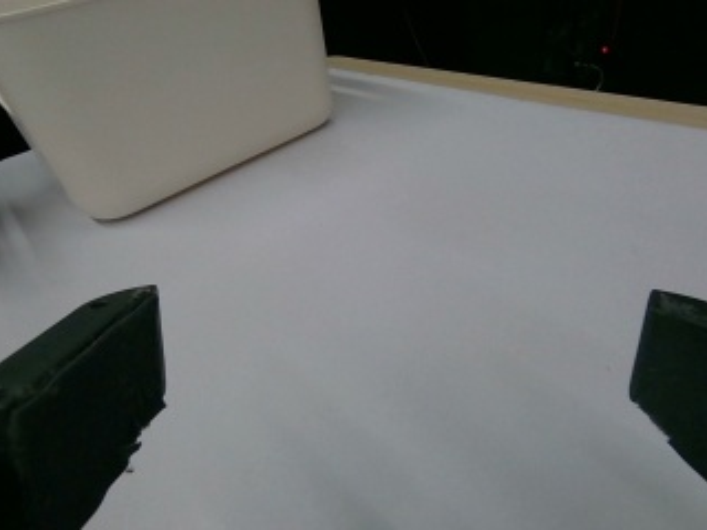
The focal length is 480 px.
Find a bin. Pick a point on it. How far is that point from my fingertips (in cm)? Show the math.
Where the fingertips would meet: at (385, 301), depth ≈ 11.2 cm
Bin: at (155, 89), depth ≈ 33.4 cm
Forward = object depth - fingertip depth = 33.4 - 11.2 = 22.2 cm
Right of the fingertips ≈ -14.3 cm
Down from the fingertips ≈ -13.2 cm
Distance = √(forward² + right² + down²) = √(22.2² + (-14.3)² + (-13.2)²) = 29.5 cm
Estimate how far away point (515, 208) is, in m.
0.291
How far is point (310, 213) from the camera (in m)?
0.328
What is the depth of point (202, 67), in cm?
34.8
